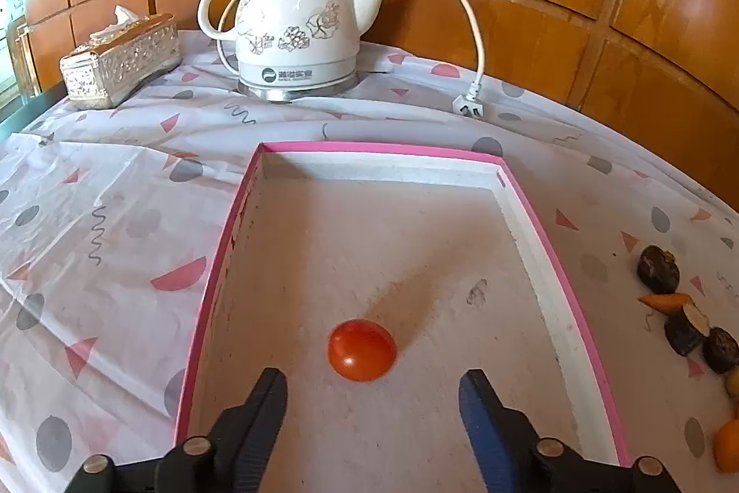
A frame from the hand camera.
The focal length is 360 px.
Switching sharp focus from the red tomato at column 361, row 350 to the white kettle, should the focus distance move farther or nearer? Answer in JSON.
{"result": "farther"}
Would a stick that only spans the distance from the camera to the red tomato at column 361, row 350 be long enough to touch the white kettle from the camera? Answer in JSON.
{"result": "no"}
If the image is covered over from the bottom upward, is the red tomato at column 361, row 350 hidden before the white kettle? Answer in JSON.
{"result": "yes"}
